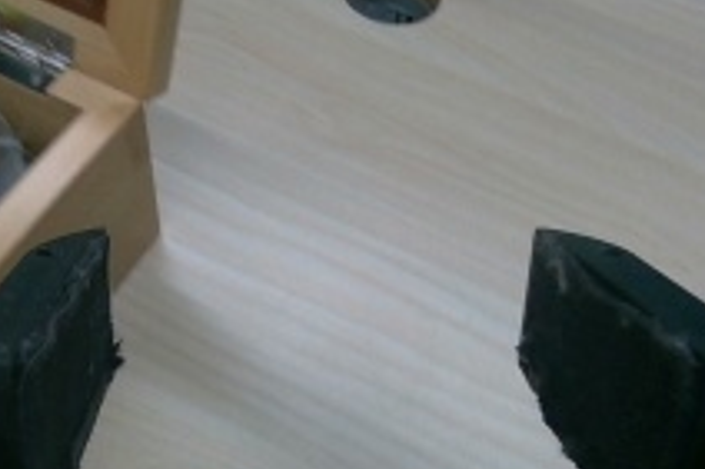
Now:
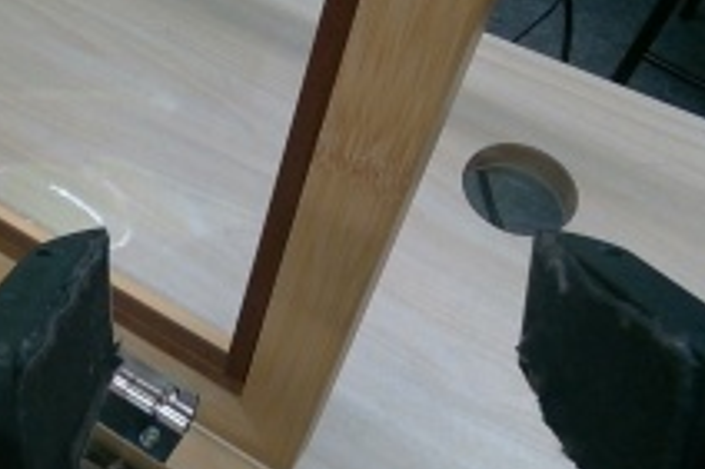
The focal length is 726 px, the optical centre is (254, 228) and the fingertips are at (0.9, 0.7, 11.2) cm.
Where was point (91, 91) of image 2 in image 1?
out of view
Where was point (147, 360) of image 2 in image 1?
[33, 16]
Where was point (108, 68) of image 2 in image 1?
out of view
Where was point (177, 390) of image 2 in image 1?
[58, 42]
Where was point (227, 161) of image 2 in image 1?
out of view
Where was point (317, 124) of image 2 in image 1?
out of view
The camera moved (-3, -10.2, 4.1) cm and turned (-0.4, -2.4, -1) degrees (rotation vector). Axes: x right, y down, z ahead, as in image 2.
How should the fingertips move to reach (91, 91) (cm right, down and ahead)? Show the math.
In image 1: out of view, so can't triangulate
Depth ≈ 16.2 cm
Right of the camera = (x − centre x) × depth / focal length = (91 − 254) × 16.2 / 726 = -3.6 cm
Down from the camera = (y − centre y) × depth / focal length = (91 − 228) × 16.2 / 726 = -3.1 cm
Offset = (right, down, depth) − fingertips = (-3.6, -3.1, 16.2) − (0.9, 0.7, 11.2) = (-4.5, -3.8, 5.0) cm
Between the fingers? no
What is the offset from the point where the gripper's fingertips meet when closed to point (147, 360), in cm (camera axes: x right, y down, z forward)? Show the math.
In image 1: (33, 16)
Lens distortion: small
Corrected for the turn = (33, 16) rotated by (0.4, 2.4, 1) degrees = (69, 9)
Parallax in y = 9 − 360 = -351 px
Pixels from centre = 9 − 228 = -219 px
Depth = (focal length × move down − pixels from centre × move ahead) / parallax = (726 × (-10.2) − (-219) × 4.1) / (-351) = (-7405.2 − (-897.9)) / (-351) = -6507.3 / (-351) = 18.5 cm
Right of the camera = (x − centre x) × depth / focal length = (147 − 254) × 18.5 / 726 = -2.7 cm
Down from the camera = (y − centre y) × depth / focal length = (360 − 228) × 18.5 / 726 = 3.4 cm
Offset = (right, down, depth) − fingertips = (-2.7, 3.4, 18.5) − (0.9, 0.7, 11.2) = (-3.6, 2.7, 7.3) cm
Between the fingers? no
